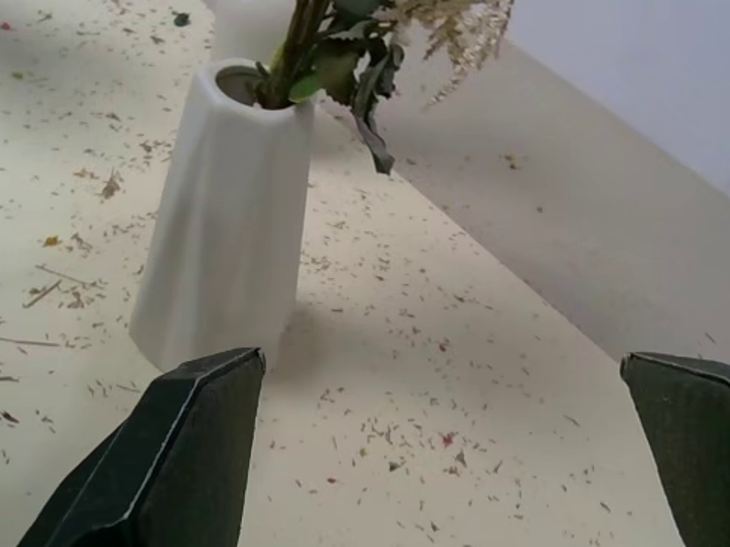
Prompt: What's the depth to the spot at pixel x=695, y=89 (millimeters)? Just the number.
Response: 647

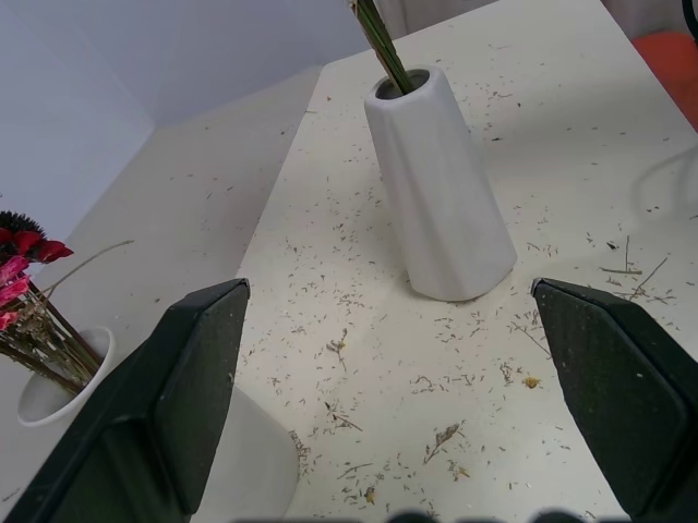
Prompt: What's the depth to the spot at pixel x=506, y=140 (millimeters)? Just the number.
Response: 383

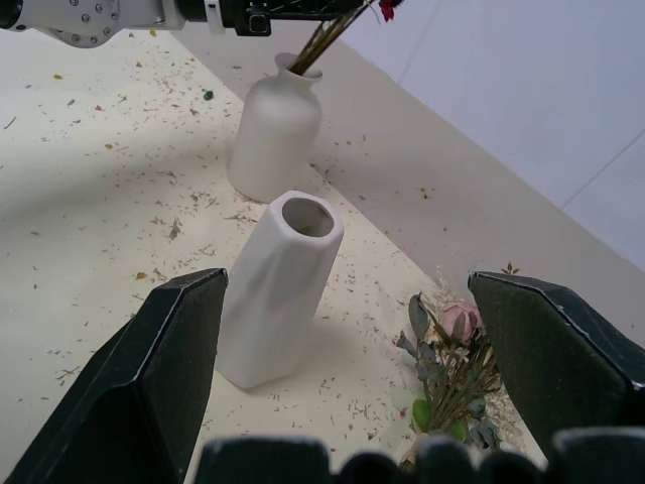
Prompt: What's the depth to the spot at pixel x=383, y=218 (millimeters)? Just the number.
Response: 476

